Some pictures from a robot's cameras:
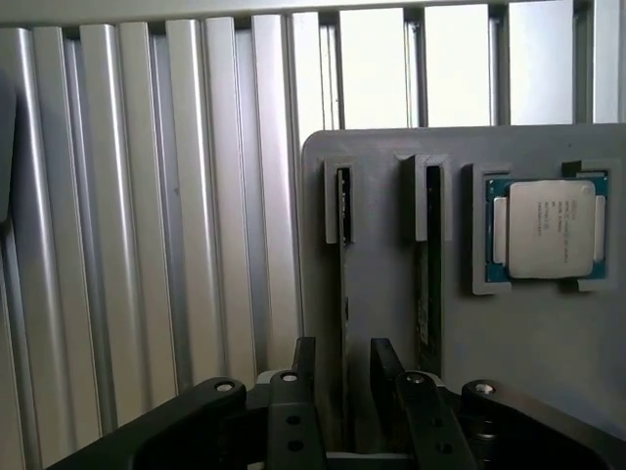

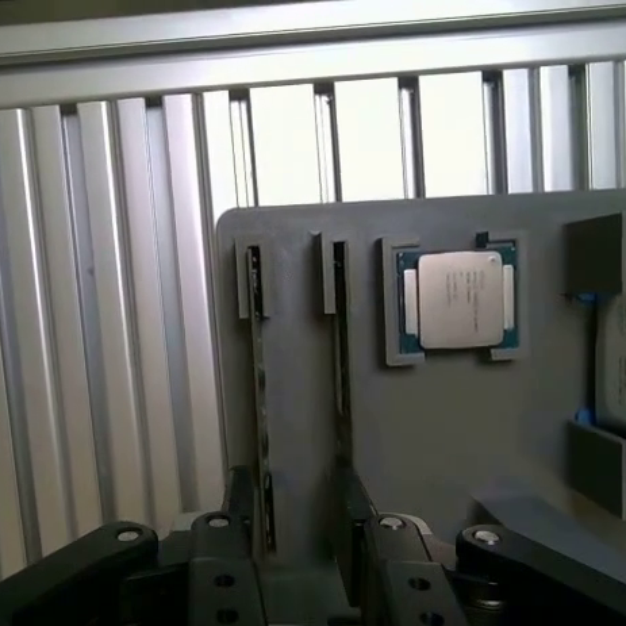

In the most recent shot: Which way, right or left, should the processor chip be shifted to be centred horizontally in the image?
Left.
